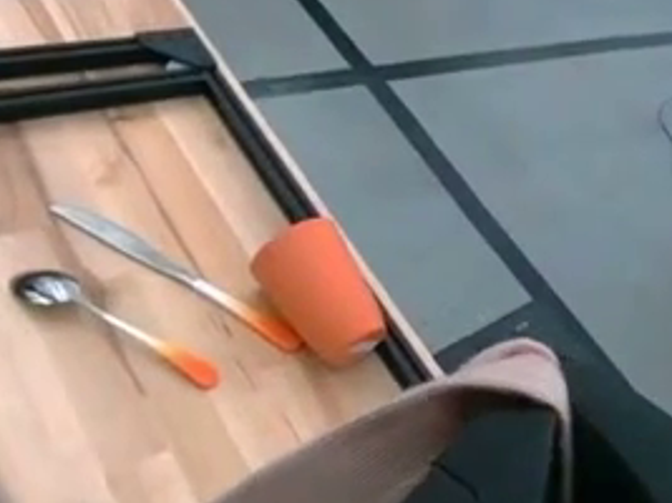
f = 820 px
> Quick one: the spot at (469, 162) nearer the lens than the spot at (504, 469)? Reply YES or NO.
NO.
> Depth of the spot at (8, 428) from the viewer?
0.58 m.
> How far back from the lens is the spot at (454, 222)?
2.02 m.
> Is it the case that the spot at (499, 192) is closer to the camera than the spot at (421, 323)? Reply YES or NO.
NO.
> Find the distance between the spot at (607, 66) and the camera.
2.72 m.
